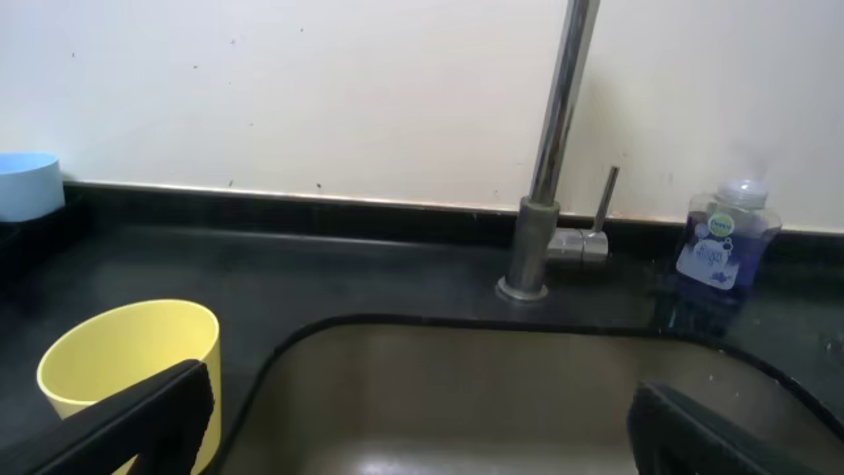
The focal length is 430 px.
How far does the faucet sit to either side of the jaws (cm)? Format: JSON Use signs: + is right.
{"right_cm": 11.3}
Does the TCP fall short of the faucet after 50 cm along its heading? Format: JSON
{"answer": false}
